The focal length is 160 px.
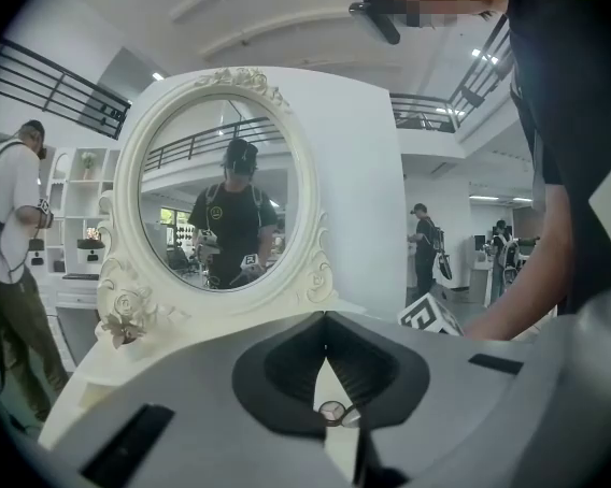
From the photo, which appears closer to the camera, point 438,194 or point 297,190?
point 297,190

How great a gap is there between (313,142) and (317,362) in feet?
2.719

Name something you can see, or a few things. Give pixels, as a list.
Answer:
- compact [332,414]

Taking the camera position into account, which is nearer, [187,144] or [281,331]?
[281,331]

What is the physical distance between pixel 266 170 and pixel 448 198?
11.087 feet

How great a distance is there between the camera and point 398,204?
24.78 inches

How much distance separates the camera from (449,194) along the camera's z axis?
7.540 ft

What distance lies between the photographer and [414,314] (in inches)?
7.27

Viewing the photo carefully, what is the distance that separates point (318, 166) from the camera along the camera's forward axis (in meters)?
0.697

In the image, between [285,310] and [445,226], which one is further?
[445,226]

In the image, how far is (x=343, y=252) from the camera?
68.2cm

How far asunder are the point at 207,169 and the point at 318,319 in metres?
0.484

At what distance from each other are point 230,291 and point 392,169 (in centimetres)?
78.1

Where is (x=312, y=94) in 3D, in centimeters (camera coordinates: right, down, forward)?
(2.4, -83.0, 69.5)

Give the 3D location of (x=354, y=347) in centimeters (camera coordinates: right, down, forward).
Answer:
(2.5, 5.6, 7.6)

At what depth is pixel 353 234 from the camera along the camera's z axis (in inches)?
26.42

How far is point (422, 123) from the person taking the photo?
6.287 feet

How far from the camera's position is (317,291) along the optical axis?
519 millimetres
